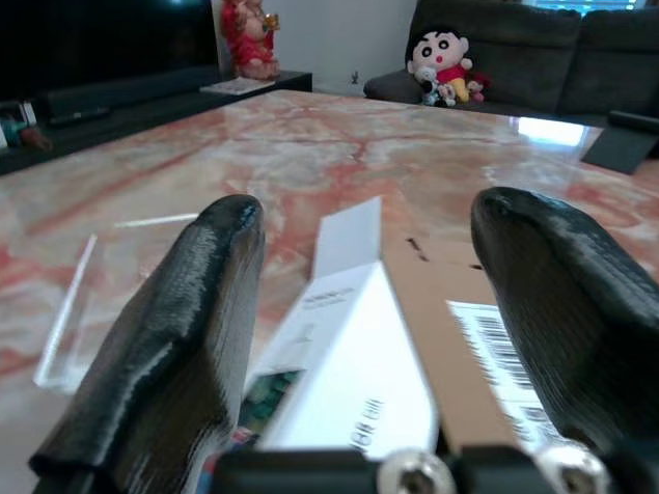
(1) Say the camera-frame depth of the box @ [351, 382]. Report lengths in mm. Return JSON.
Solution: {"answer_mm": 181}
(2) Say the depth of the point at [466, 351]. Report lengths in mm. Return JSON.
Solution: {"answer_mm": 200}
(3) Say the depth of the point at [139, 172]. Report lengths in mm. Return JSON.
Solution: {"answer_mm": 491}
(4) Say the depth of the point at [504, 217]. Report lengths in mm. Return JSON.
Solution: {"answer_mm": 82}
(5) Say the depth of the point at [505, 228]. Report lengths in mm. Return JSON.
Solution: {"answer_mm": 82}
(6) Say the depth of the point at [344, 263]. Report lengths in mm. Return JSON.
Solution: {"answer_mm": 261}
